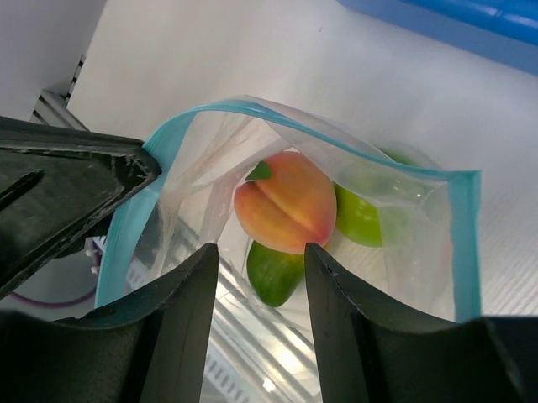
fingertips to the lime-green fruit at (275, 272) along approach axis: 7 cm
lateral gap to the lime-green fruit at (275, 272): 1 cm to the right
